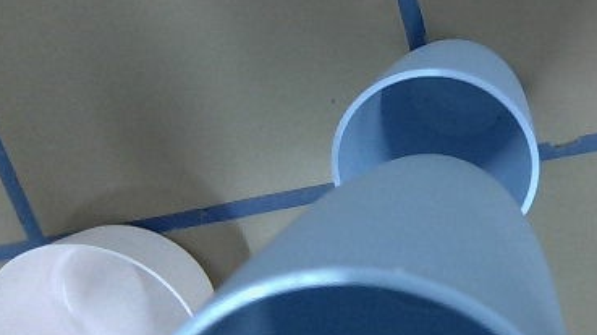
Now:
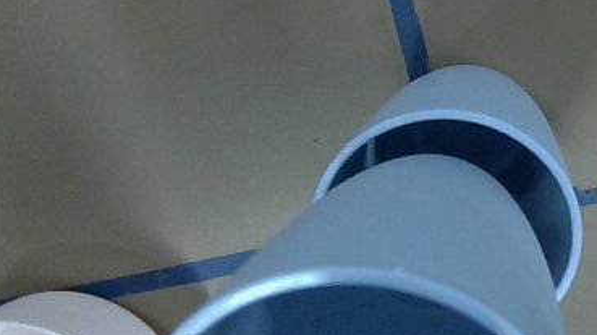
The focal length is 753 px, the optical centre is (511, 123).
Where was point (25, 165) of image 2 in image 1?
[91, 119]
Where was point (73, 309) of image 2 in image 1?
[131, 238]
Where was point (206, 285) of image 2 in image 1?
[239, 223]
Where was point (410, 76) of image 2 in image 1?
[410, 47]
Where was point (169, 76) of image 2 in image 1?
[211, 46]
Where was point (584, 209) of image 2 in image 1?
[553, 161]
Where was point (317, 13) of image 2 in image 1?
out of view
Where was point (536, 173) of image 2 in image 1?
[512, 129]
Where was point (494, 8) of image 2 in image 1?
out of view
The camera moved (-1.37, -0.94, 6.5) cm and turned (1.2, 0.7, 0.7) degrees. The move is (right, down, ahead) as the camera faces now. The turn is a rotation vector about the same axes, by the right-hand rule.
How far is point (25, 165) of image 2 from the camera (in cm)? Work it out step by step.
Same point in image 1: (91, 119)
Lens distortion: small
Without the rotation = (91, 119) rotated by (-1.2, -0.7, -0.7) degrees = (79, 140)
Shift in x = 79 - 25 = 54 px
Pixels from centre = 79 - 511 = -432 px
Depth = (focal length * move right - pixels from centre * move ahead) / shift = (753 * (-1.37) - (-432) * 6.5) / 54 = (-1031.61 - (-2808)) / 54 = 1776.39 / 54 = 32.9 cm
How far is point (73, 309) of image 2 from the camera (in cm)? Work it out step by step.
Same point in image 1: (131, 238)
Lens distortion: small
Without the rotation = (131, 238) rotated by (-1.2, -0.7, -0.7) degrees = (120, 260)
Shift in y = 260 - 309 = -49 px
Pixels from centre = 260 - 123 = 137 px
Depth = (focal length * move down - pixels from centre * move ahead) / shift = (753 * (-0.94) - 137 * 6.5) / (-49) = (-707.82 - 890.5) / (-49) = -1598.32 / (-49) = 32.6 cm
